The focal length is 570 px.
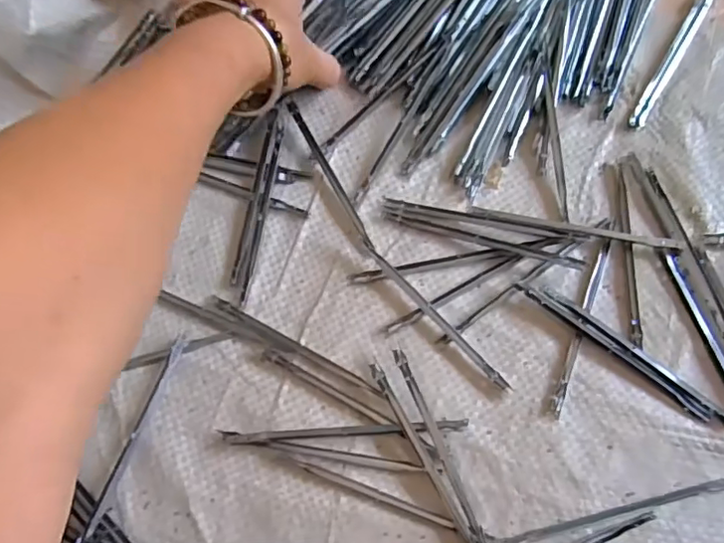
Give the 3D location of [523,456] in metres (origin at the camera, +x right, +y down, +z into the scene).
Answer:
(0.087, 0.100, 0.291)

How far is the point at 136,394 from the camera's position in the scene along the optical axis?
0.36 meters

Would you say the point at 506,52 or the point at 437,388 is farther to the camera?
the point at 506,52

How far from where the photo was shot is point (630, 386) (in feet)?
0.97

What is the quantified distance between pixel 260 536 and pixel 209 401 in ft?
0.27

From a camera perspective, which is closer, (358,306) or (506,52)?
(358,306)

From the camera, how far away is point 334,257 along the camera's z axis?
37.0cm

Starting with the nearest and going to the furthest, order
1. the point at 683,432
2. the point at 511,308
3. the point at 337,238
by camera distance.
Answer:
the point at 683,432
the point at 511,308
the point at 337,238

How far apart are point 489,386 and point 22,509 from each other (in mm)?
225

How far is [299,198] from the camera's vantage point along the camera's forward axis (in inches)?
15.47

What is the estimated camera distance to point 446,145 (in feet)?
1.26

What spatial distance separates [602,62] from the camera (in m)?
0.38

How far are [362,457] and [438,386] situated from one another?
0.06m

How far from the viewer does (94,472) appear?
34.2 centimetres

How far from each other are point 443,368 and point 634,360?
0.11 meters

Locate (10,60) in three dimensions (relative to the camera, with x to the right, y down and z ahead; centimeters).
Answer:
(-21.5, -13.0, 41.6)

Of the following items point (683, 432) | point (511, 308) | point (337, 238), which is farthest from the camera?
point (337, 238)

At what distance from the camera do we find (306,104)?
422 millimetres

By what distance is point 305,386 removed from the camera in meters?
0.34

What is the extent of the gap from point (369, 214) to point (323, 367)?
0.10 metres

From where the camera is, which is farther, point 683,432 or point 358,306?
point 358,306

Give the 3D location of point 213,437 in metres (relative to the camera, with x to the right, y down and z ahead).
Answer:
(-0.083, 0.095, 0.336)

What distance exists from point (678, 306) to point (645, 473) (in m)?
0.10
